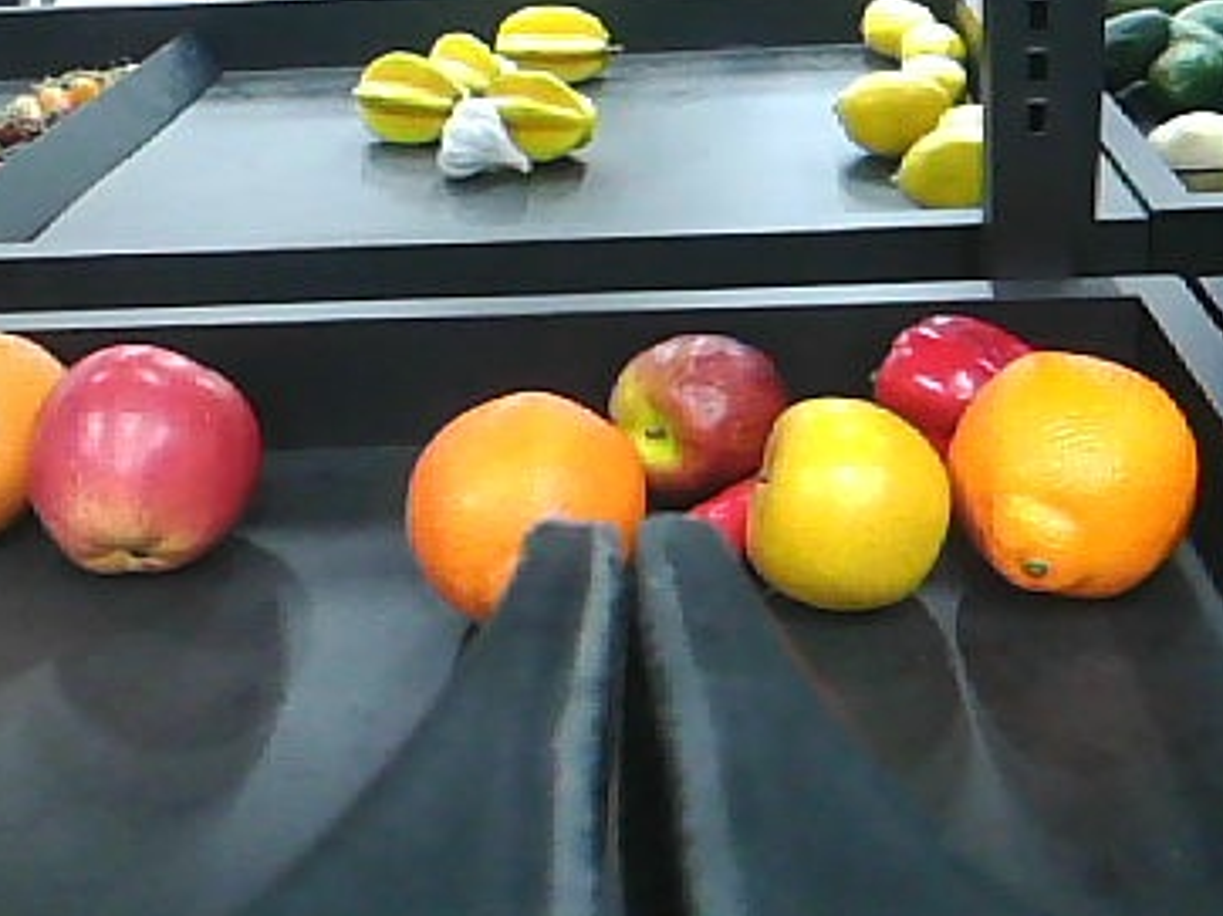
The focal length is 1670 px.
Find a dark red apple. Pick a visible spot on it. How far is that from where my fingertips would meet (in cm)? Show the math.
Where the fingertips would meet: at (621, 641), depth ≈ 12.0 cm
Dark red apple: at (143, 461), depth ≈ 68.6 cm
Forward = object depth - fingertip depth = 68.6 - 12.0 = 56.6 cm
Right of the fingertips ≈ -19.5 cm
Down from the fingertips ≈ 6.7 cm
Distance = sqrt(forward^2 + right^2 + down^2) = sqrt(56.6^2 + (-19.5)^2 + 6.7^2) = 60.2 cm
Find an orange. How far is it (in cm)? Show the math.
Location: (1076, 454)
Opposite edges: (947, 456), (1195, 491)
Span in the image = sqrt((1195 - 947)^2 + (491 - 456)^2) = 250 px
Real span ≈ 9.3 cm
Distance from the camera = focal length * real span / span in the image = 1670 * 9.3 / 250 = 62.1 cm
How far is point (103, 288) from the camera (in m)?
0.92
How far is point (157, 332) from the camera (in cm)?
81.4
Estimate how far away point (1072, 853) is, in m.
0.52
